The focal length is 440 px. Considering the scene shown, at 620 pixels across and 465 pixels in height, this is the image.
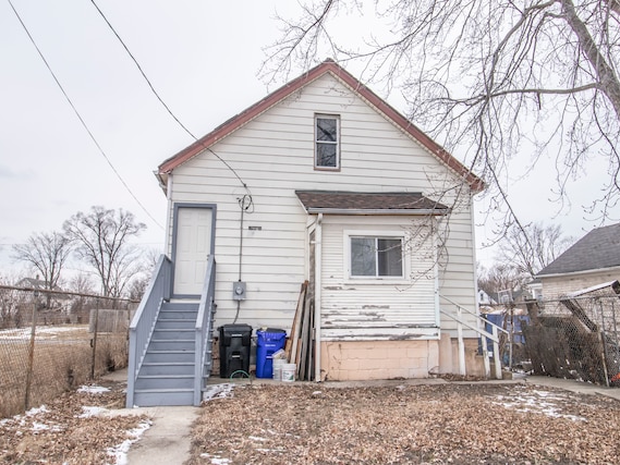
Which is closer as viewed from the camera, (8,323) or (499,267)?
(8,323)

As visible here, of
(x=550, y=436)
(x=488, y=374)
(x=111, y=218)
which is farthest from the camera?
(x=111, y=218)

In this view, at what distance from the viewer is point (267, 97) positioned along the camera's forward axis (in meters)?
10.1

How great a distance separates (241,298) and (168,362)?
247cm

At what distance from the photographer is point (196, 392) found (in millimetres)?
6304

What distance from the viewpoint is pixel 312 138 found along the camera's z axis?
10.3 m

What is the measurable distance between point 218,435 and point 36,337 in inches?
120

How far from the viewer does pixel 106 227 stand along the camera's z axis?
5381 cm

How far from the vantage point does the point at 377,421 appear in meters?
5.32

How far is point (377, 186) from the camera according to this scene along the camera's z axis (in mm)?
10380

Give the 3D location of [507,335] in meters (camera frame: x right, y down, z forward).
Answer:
(5.07, 2.66, 11.31)

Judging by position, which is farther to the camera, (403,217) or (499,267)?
(499,267)

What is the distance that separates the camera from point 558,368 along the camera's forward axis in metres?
9.34

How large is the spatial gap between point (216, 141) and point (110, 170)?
10.1m

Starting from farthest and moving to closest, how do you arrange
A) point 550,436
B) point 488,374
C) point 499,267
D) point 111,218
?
point 111,218
point 499,267
point 488,374
point 550,436

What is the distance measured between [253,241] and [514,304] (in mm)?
6480

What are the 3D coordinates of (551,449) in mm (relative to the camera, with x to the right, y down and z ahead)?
(2399, 2148, 4361)

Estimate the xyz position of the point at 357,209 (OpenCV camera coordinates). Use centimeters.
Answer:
(96, -46, 880)

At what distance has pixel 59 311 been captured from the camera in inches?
277

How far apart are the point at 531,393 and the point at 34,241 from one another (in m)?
63.8

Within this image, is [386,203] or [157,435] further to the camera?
[386,203]

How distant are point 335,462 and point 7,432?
3380 mm

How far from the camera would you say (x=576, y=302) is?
935 cm
